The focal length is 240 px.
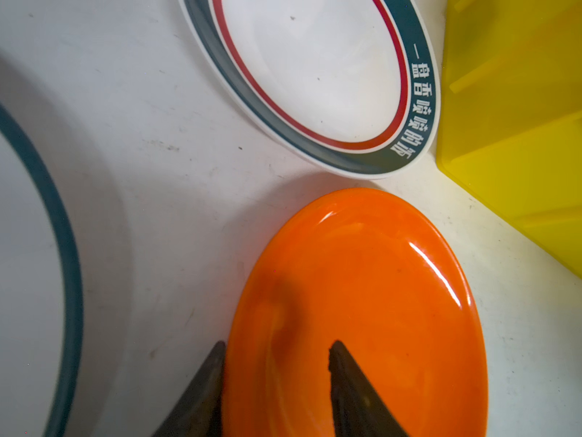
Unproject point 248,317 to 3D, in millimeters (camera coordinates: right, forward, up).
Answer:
(-16, 93, -35)

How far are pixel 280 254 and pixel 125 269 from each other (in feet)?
0.189

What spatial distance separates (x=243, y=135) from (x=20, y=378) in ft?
0.353

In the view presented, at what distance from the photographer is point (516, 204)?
7.88 inches

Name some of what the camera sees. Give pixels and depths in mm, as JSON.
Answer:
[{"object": "orange plate", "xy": [365, 295], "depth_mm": 130}]

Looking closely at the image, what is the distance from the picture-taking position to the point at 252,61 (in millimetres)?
120

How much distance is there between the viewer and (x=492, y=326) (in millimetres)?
194

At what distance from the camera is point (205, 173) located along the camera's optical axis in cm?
10.4

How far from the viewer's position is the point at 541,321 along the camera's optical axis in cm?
23.1

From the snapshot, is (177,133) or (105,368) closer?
(105,368)

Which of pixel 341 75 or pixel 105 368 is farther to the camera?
pixel 341 75

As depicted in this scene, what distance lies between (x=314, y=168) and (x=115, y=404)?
0.402ft

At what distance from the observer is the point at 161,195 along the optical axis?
9.4 centimetres

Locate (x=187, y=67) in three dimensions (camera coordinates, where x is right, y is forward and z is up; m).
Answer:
(-0.047, 0.108, 0.064)

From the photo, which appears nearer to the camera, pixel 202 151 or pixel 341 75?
pixel 202 151

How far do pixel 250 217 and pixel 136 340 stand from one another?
0.060 m

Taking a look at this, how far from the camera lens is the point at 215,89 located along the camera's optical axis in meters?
0.113

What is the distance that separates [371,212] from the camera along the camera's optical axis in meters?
0.132
